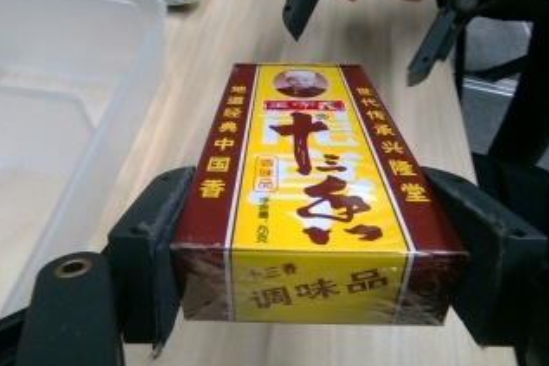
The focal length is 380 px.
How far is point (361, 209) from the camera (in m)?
0.083
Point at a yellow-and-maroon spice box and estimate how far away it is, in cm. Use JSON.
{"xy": [316, 243], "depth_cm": 7.5}
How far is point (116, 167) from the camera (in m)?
0.201
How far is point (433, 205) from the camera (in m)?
0.084
